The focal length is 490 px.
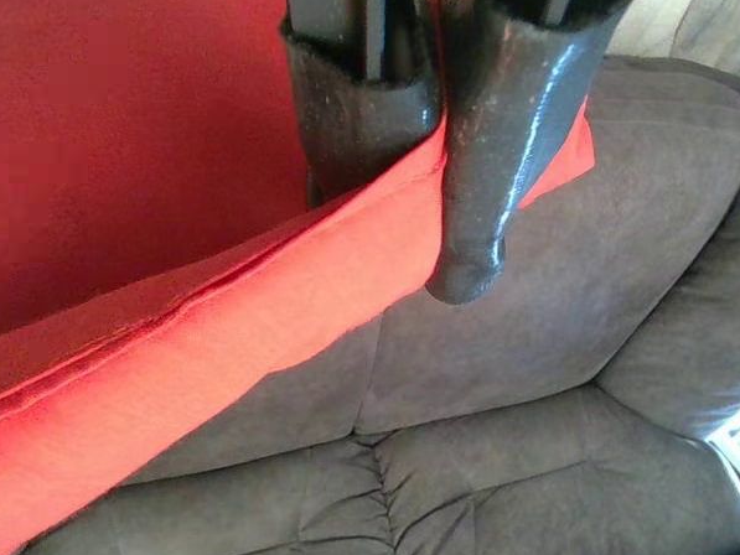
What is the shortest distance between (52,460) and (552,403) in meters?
0.928

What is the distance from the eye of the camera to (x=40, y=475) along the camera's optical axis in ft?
0.206

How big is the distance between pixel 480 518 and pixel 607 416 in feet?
1.019

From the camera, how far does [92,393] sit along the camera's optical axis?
6.1 centimetres

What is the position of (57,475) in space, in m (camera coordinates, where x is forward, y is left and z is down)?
(0.064, 0.042, 0.026)

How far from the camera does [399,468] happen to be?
0.809m

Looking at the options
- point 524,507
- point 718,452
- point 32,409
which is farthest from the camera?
point 718,452

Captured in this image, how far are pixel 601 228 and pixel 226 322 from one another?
0.603 m

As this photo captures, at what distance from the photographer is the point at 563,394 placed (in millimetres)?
902

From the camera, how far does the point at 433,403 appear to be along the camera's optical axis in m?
0.777

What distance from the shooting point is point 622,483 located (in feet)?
2.754

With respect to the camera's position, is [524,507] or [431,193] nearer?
[431,193]

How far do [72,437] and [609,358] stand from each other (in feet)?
3.160

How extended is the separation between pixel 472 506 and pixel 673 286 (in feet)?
1.551

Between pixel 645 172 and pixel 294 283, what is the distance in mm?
621

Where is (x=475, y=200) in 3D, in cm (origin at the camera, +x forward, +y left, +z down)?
(6.3, -1.4, -1.0)

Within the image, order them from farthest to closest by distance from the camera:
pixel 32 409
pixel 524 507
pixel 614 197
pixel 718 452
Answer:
pixel 718 452 > pixel 524 507 > pixel 614 197 > pixel 32 409

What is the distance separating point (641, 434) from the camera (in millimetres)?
883

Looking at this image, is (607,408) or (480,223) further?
(607,408)

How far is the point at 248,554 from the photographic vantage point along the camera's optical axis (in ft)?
2.293

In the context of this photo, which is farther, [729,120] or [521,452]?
[521,452]

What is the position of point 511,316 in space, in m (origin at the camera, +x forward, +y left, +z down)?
(0.636, -0.184, 0.051)

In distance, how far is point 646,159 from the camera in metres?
0.568
